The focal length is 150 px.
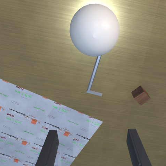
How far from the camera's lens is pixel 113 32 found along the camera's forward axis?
144mm

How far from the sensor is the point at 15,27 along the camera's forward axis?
0.644 feet

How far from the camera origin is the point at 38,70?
22.3 cm

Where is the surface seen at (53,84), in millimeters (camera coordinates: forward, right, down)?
(234, -46, 2)

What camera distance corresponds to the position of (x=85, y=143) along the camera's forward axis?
294 millimetres

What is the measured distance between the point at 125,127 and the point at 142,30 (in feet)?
0.566

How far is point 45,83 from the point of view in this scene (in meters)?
0.233

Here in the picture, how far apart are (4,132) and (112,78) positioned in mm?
233

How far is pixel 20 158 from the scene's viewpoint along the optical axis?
1.078 feet

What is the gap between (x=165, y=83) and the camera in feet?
0.719

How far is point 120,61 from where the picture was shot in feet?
0.682

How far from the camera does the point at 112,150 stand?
29.9 centimetres

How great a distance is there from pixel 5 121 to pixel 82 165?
0.621ft

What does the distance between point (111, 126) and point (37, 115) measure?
13.7 centimetres

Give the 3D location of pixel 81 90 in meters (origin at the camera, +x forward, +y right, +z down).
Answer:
(0.235, -0.002, 0.011)

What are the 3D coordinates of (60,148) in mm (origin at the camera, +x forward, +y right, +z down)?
(305, -46, 136)
